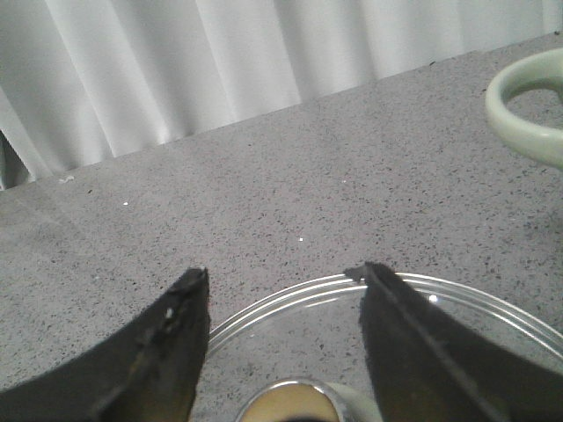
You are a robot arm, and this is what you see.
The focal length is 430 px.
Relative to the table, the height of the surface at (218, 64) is 8.1cm.
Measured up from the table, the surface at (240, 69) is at 6.7cm.
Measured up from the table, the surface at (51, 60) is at 15.1cm.
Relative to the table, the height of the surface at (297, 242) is 0.0cm.
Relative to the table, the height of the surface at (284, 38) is 8.5cm.
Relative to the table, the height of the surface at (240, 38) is 10.2cm.
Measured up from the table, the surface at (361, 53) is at 3.7cm.
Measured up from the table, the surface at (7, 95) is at 13.3cm.
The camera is 20.4cm above the table.
